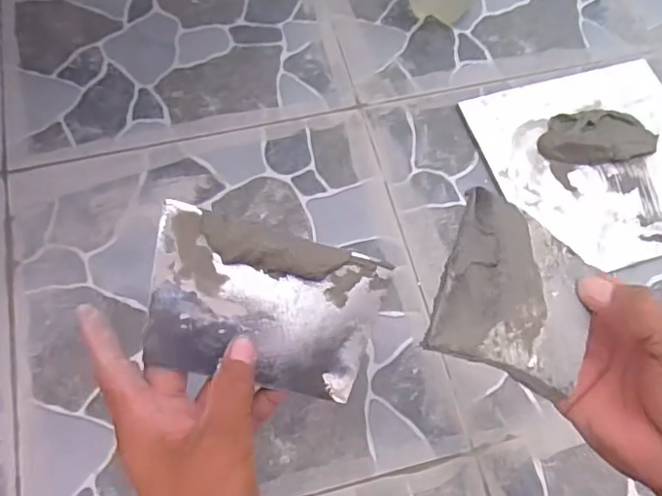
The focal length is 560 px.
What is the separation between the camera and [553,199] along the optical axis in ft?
1.930

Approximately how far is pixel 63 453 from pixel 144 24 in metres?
0.490

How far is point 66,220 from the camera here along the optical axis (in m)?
0.588

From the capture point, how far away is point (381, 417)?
505mm

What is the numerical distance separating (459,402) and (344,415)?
0.354 feet

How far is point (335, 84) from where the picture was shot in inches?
25.86

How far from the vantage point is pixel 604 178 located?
23.57 inches

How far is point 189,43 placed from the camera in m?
0.678

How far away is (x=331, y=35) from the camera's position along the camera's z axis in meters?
0.686

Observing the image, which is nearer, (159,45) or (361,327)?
(361,327)

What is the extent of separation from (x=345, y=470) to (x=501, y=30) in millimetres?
546

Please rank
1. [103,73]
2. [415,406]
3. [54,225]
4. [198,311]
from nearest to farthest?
[198,311], [415,406], [54,225], [103,73]

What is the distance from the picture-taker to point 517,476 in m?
0.487

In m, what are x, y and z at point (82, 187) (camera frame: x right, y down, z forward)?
(-0.265, -0.064, 0.603)

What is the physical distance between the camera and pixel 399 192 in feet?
1.977

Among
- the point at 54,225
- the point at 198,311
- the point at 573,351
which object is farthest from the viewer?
the point at 54,225

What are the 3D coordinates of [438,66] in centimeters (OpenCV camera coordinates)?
(12.9, -21.7, 66.7)

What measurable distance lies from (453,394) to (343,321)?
0.229 metres

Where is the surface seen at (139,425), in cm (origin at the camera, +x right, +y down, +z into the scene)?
(-9.7, 9.1, 28.3)

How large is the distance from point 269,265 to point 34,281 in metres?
0.346

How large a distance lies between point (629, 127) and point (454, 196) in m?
0.214

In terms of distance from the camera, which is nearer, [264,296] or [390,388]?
[264,296]
